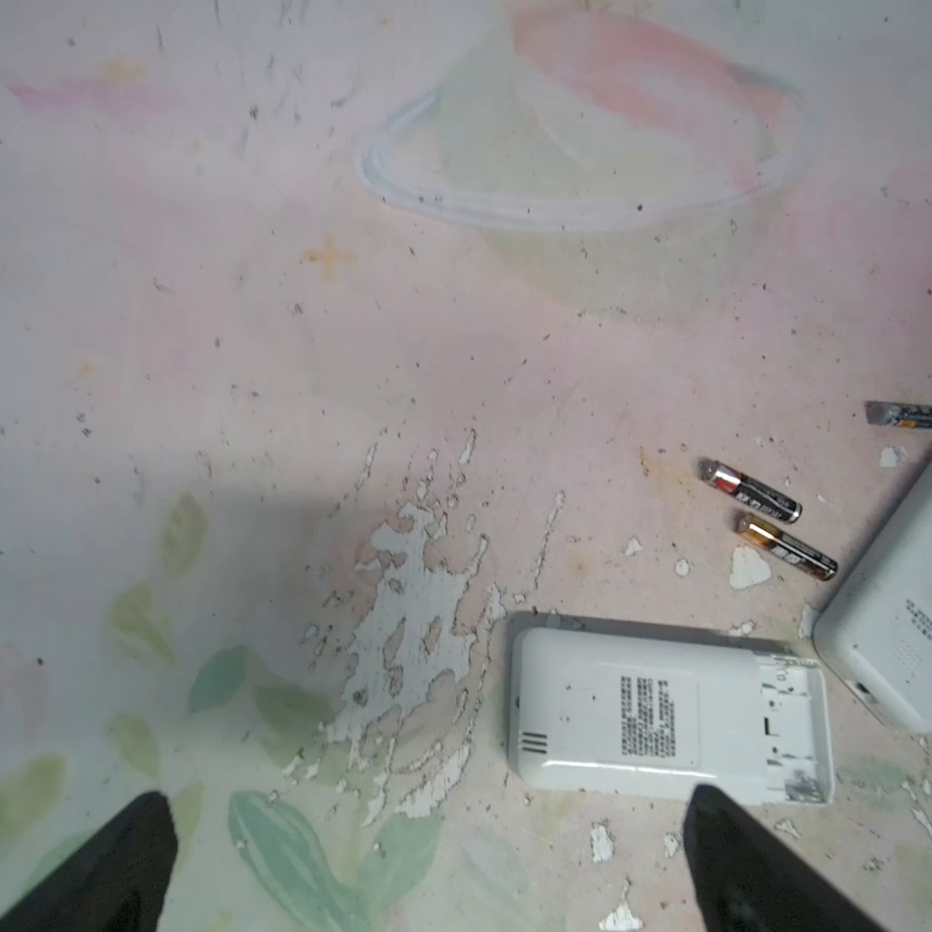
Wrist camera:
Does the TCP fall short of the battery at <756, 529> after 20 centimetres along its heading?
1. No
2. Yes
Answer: 1. No
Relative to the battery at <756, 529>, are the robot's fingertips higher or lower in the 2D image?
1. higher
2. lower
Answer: 2. lower
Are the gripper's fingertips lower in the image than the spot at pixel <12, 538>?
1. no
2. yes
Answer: 2. yes
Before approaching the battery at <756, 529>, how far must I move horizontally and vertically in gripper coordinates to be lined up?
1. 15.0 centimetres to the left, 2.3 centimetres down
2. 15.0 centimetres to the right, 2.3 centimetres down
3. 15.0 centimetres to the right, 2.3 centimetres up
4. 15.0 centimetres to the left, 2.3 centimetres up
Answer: 2. 15.0 centimetres to the right, 2.3 centimetres down
